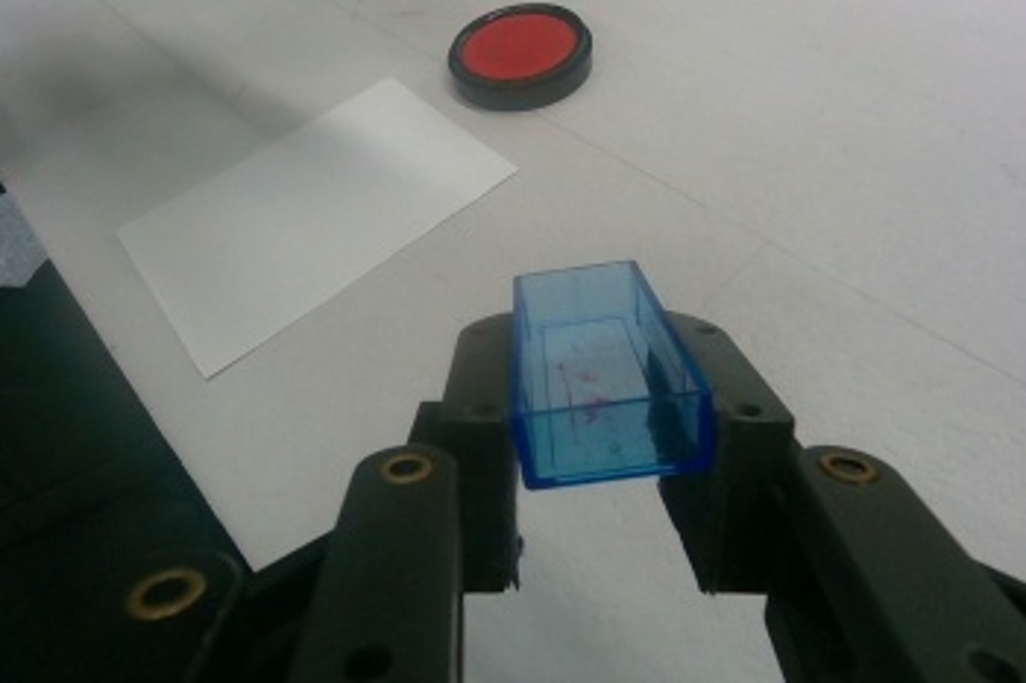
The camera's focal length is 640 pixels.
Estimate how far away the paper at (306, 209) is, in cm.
27.3
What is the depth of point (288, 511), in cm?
19.6
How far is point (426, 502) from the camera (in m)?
0.066
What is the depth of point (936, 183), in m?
0.239
